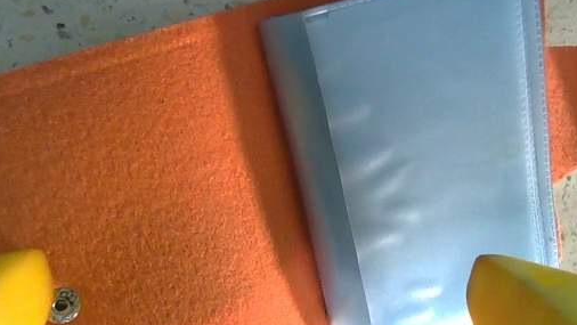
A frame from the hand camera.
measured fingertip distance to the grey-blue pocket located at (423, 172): 4.9cm
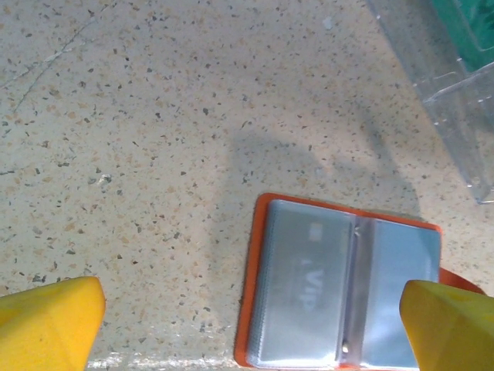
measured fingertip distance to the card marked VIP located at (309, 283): 9.7cm
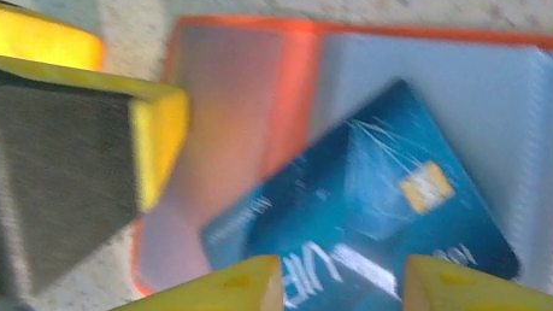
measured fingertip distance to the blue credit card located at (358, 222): 3.9cm
